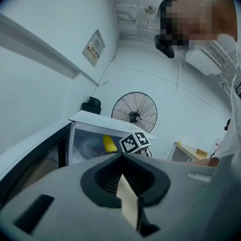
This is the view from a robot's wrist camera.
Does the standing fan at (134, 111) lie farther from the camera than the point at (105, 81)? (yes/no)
no
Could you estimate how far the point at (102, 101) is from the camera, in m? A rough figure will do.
1.65m
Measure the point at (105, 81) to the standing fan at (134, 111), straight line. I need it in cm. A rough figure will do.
107cm
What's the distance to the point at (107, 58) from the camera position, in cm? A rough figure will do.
132cm
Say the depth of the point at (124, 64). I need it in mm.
1498mm
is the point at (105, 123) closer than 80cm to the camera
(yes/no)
yes
